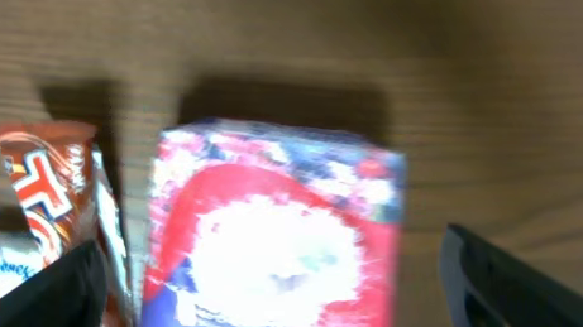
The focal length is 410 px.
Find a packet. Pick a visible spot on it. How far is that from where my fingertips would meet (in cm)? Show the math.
Where the fingertips would meet: pixel (259, 267), depth ≈ 9.5 cm
Packet: pixel (277, 196), depth ≈ 19.8 cm
Ahead = object depth − fingertip depth = 19.8 − 9.5 = 10.3 cm
Right of the fingertips ≈ 0.8 cm
Down from the fingertips ≈ 0.3 cm
Straight-line distance = √(ahead² + right² + down²) = √(10.3² + 0.8² + 0.3²) = 10.3 cm
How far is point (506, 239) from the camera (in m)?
0.277
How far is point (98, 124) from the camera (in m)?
0.241
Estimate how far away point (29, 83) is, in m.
0.235
